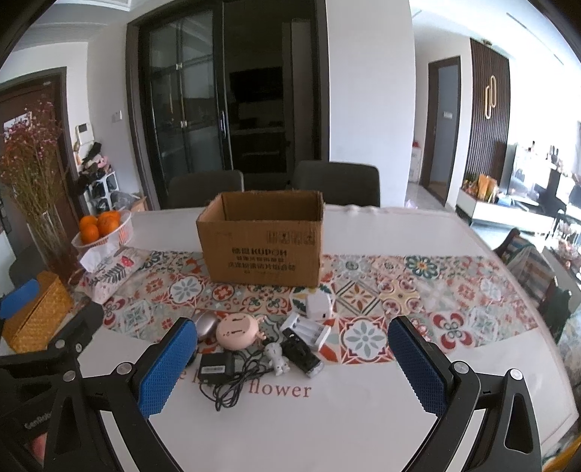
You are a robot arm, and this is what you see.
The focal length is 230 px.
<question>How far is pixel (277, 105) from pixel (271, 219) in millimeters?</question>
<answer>2635 millimeters</answer>
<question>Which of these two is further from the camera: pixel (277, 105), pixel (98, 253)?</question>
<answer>pixel (277, 105)</answer>
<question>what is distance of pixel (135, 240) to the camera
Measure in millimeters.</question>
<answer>663 millimeters</answer>
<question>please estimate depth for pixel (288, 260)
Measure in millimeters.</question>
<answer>422 millimeters</answer>
